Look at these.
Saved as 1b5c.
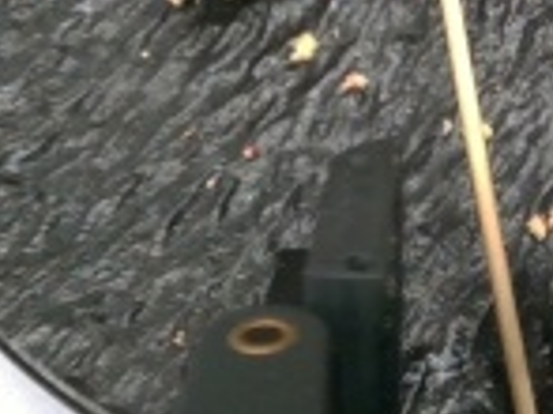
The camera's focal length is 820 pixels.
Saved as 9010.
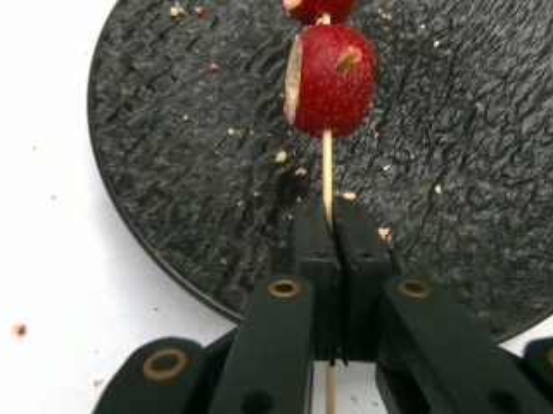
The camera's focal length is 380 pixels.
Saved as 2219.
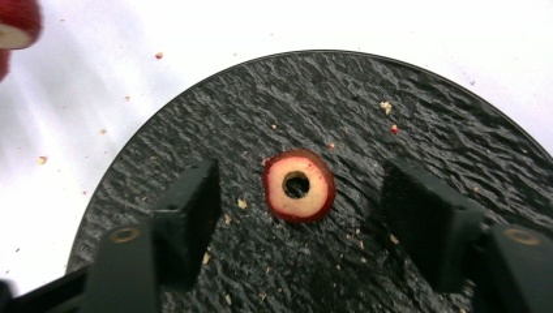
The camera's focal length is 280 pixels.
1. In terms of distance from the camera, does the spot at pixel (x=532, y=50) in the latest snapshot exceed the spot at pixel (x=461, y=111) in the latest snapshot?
Yep.
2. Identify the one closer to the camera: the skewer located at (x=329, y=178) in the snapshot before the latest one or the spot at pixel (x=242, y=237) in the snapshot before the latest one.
The skewer located at (x=329, y=178) in the snapshot before the latest one.
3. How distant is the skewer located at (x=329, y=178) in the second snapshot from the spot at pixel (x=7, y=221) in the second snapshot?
Approximately 4.7 in.
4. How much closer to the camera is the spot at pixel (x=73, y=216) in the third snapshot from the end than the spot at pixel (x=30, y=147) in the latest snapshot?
2.1 in.
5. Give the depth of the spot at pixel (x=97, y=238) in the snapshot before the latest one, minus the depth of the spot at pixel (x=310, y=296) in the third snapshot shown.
0.8 in.
